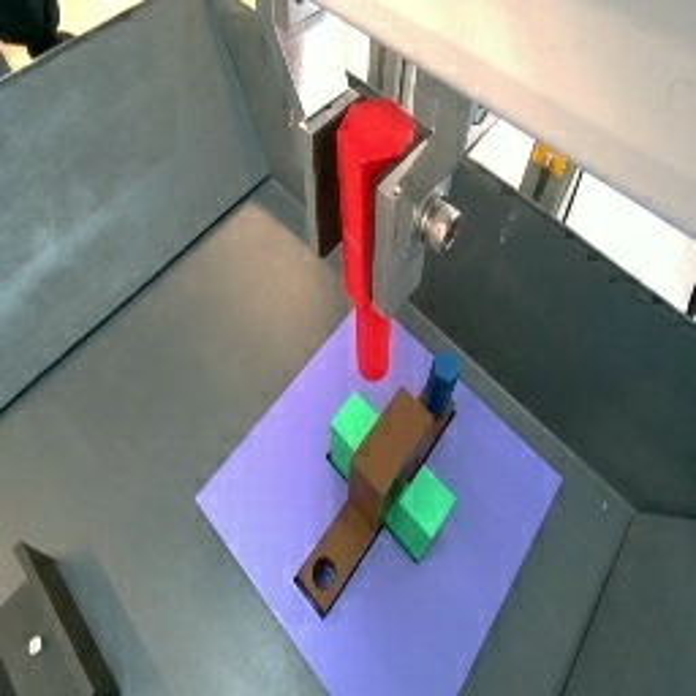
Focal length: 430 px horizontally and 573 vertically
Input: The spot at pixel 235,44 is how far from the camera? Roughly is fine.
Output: approximately 21 in
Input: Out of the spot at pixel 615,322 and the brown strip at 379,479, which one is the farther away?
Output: the spot at pixel 615,322
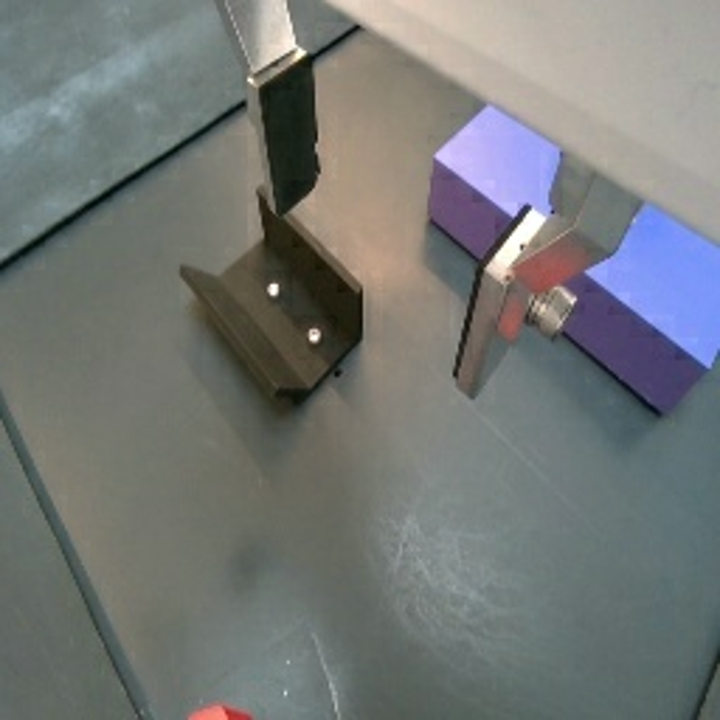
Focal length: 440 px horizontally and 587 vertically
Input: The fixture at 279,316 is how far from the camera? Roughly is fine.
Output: approximately 14 in
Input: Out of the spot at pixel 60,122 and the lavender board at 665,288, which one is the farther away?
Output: the spot at pixel 60,122
